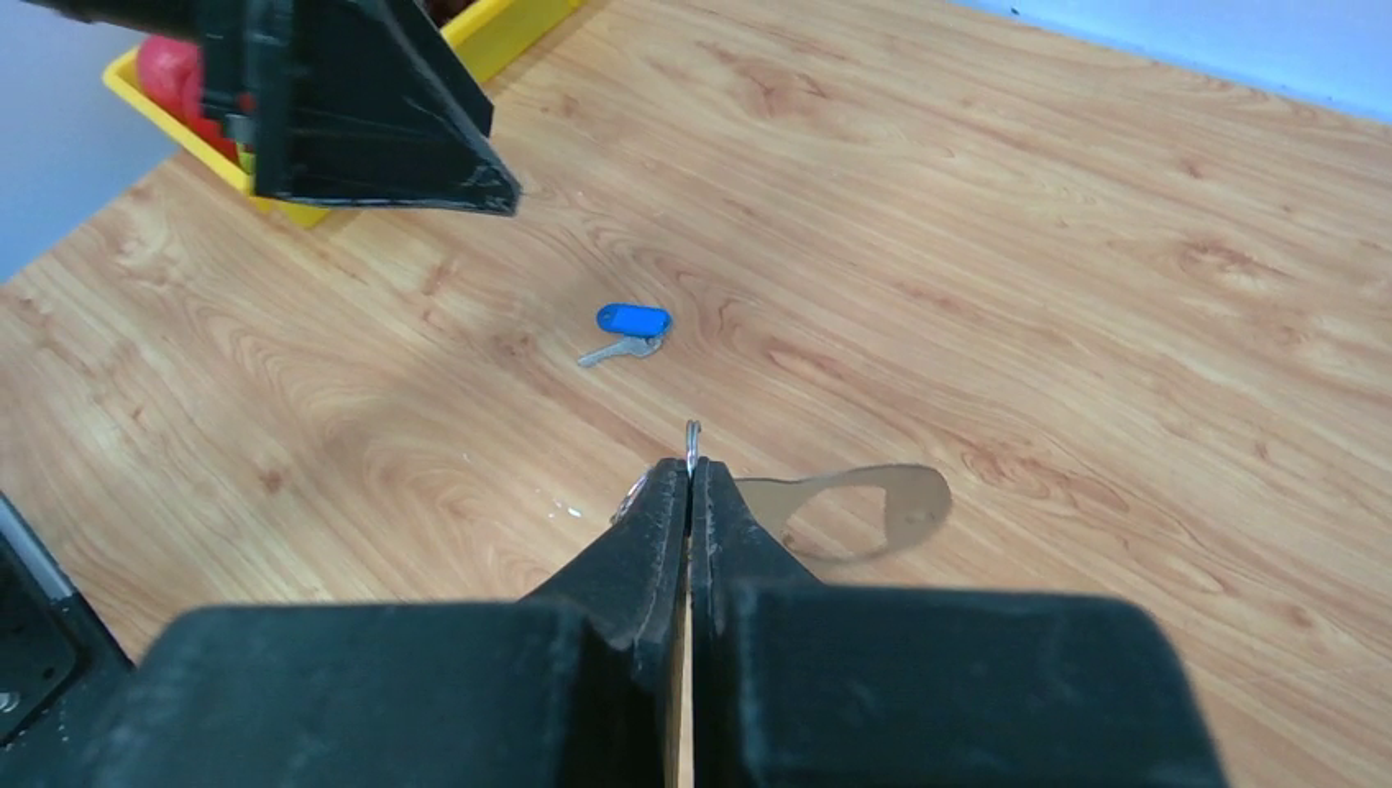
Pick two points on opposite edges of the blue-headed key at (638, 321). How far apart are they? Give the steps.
Actual span ~ 4.8 cm
Opposite edges: (596, 316), (668, 325)
Span in pixels = sqrt((668 - 596)**2 + (325 - 316)**2) = 73 px
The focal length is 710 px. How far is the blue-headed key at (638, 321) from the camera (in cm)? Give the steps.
Depth = focal length * actual span / span in pixels = 710 * 4.8 / 73 = 46.7 cm
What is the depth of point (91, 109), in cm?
59.4
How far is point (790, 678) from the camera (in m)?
0.032
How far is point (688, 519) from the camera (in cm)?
10.8
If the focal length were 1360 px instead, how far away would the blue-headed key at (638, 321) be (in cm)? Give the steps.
Depth = focal length * actual span / span in pixels = 1360 * 4.8 / 73 = 89.4 cm
